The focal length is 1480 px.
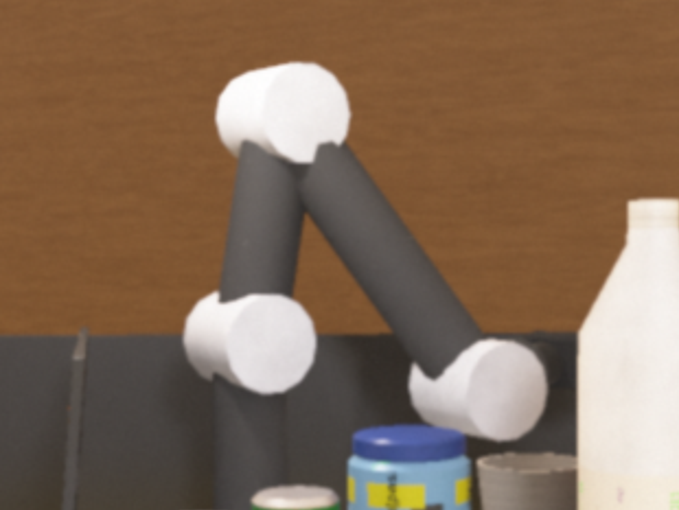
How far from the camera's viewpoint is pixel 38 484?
5.113 feet

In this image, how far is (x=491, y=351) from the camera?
1.24 meters

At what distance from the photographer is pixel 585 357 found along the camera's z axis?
0.85 meters

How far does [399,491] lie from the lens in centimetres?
97.9
